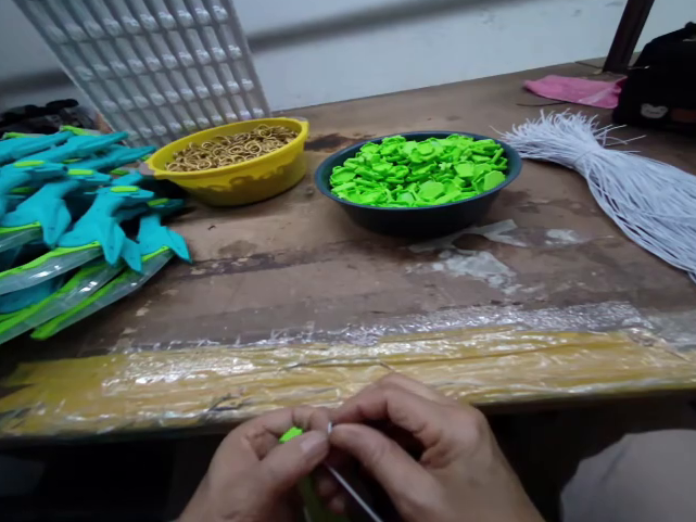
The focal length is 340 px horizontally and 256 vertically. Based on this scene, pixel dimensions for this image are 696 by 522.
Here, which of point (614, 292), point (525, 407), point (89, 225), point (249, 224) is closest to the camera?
point (525, 407)

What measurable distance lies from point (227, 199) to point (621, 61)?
3.836 ft

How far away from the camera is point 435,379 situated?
332mm

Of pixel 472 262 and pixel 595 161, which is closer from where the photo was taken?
pixel 472 262

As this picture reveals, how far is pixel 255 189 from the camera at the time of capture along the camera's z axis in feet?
1.900

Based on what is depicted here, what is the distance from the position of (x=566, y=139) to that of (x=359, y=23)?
1847 mm

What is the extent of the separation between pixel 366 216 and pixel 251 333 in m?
0.267

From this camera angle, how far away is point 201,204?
652mm

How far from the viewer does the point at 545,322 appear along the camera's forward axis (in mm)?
356

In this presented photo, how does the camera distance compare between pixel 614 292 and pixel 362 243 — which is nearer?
pixel 614 292

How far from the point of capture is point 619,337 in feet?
1.097

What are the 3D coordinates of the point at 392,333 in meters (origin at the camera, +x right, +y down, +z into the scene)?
(0.045, 0.094, 0.375)

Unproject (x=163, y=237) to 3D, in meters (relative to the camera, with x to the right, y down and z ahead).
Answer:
(-0.294, -0.051, 0.535)

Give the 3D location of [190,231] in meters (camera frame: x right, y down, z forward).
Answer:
(-0.280, -0.071, 0.593)

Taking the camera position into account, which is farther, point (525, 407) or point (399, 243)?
point (399, 243)

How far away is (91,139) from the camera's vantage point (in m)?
0.588

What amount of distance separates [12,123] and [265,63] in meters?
1.524

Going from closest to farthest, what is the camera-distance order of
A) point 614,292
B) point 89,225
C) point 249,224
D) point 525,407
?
point 525,407 → point 614,292 → point 89,225 → point 249,224

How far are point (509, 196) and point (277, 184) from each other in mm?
397

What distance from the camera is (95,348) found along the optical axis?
43.6cm

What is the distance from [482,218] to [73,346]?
572 millimetres

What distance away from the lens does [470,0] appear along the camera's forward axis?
1533 mm

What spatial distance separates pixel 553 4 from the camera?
158.7cm
